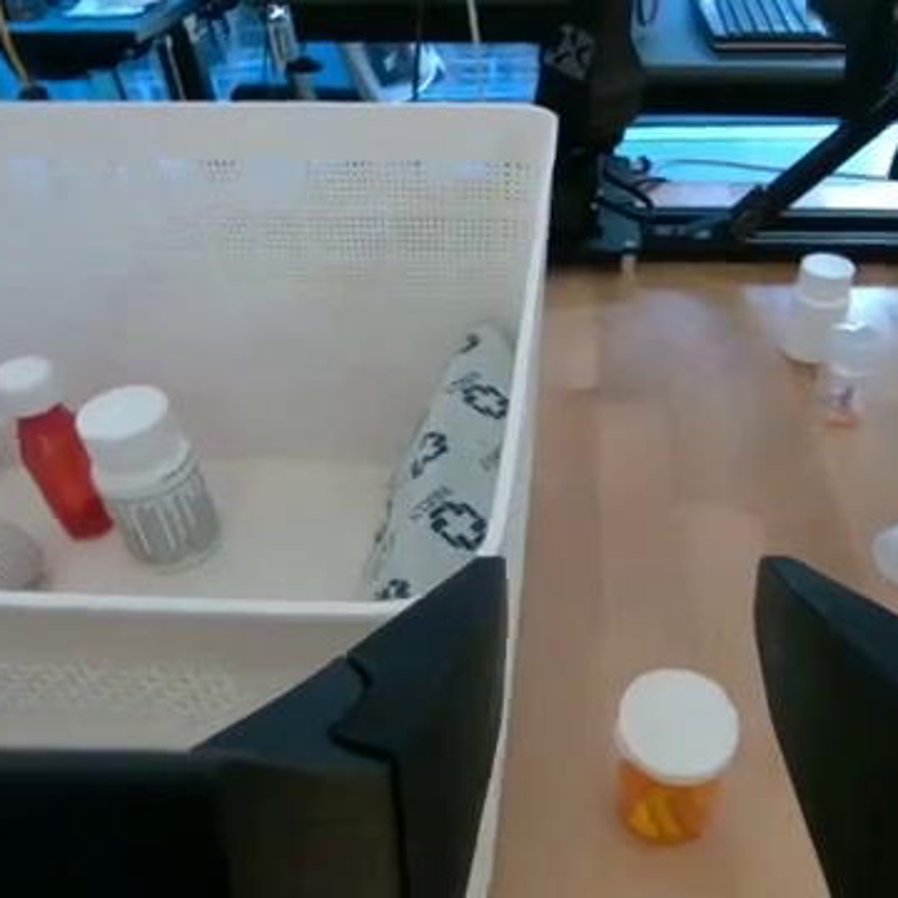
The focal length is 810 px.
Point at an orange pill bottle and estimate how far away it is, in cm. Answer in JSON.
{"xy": [679, 714], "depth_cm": 31.7}
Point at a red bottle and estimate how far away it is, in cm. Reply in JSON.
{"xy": [23, 385], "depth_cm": 40.2}
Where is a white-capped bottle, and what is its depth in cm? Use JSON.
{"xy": [140, 450], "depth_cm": 38.4}
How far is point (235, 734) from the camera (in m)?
0.062
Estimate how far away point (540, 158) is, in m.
0.361
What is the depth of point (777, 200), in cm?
68.5
